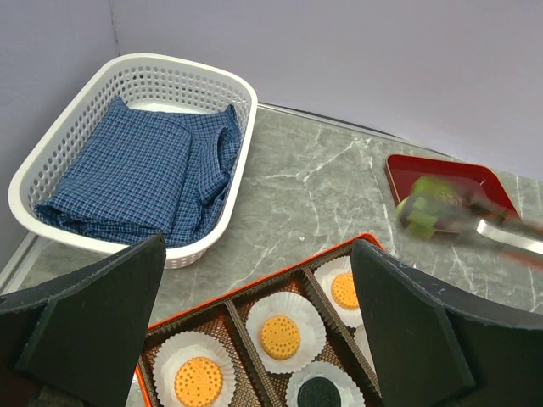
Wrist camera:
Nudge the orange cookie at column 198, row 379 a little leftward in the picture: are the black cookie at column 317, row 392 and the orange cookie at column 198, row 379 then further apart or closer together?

further apart

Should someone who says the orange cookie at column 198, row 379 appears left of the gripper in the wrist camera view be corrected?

no

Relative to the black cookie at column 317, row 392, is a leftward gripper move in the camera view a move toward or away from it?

away from

